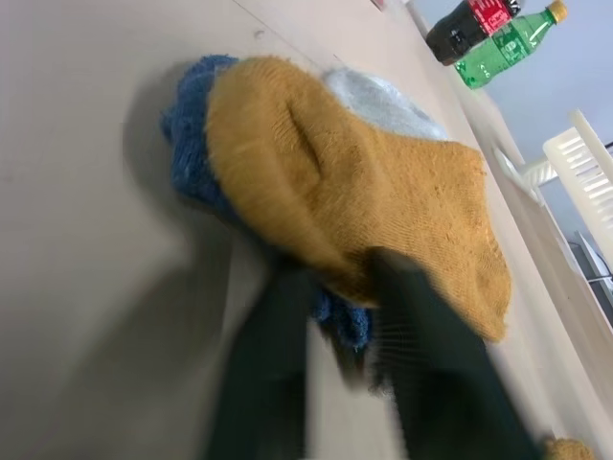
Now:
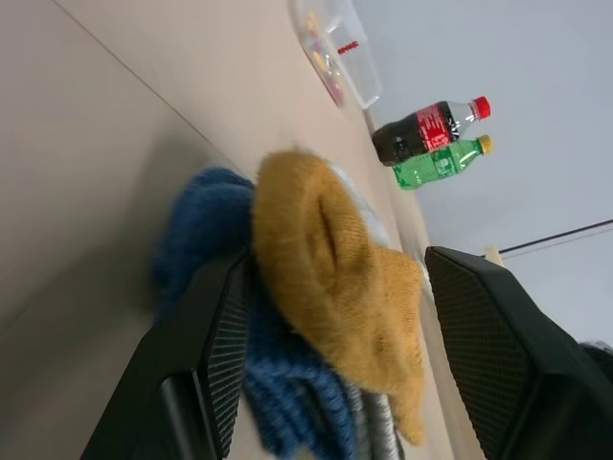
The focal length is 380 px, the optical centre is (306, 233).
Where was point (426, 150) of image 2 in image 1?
[486, 35]
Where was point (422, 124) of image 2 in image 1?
[475, 6]
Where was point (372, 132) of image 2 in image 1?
[424, 33]
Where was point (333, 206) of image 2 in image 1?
moved
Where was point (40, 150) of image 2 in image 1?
[151, 23]
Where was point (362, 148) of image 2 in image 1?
[415, 51]
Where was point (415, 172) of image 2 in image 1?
[481, 67]
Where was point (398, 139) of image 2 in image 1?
[454, 32]
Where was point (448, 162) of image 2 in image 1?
[516, 44]
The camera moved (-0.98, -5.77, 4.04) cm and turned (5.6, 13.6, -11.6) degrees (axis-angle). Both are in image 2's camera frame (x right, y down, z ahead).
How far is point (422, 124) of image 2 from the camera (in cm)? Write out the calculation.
In image 1: (475, 6)
Lens distortion: too large to triangulate
Depth: about 51.4 cm
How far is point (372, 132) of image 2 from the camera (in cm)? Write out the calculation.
In image 1: (424, 33)
Lens distortion: small
With the camera's turn undone = (424, 33) rotated by (-5.6, -13.6, 11.6) degrees = (358, 103)
Disparity in y = 103 - 132 = -29 px
Pixels from centre = 103 - 233 = -130 px
Depth = (focal length * move down - pixels from centre * move ahead) / disparity = (380 * (-5.77) - (-130) * 4.04) / (-29) = (-2192.6 - (-525.2)) / (-29) = -1667.4 / (-29) = 57.5 cm
